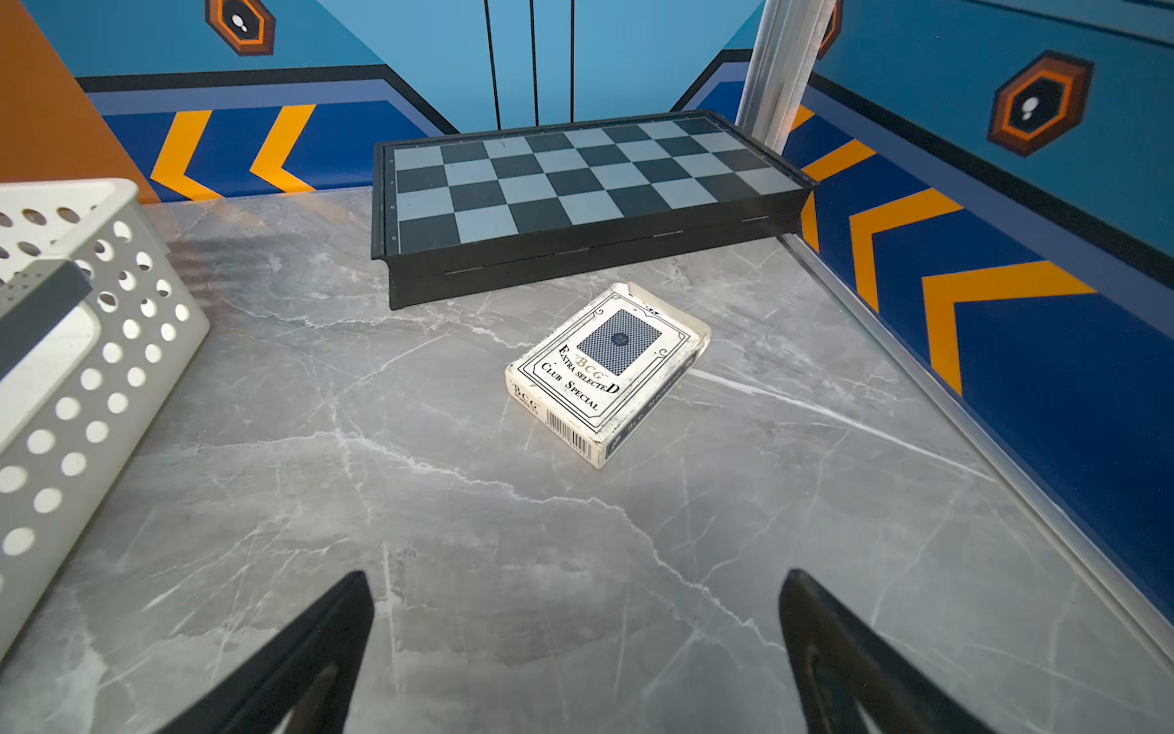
- The box seen at [605, 368] stays where it is. Does the white perforated plastic basket seen at [99, 235] need to be moved left or right to reach it?
- right
- On the screen, which way vertically is the box seen at [605, 368] from the white perforated plastic basket seen at [99, 235]? Up or down?
- down
- In the robot's view, is the box seen at [605, 368] narrower than 3.9 inches? (Y/N)
- Y
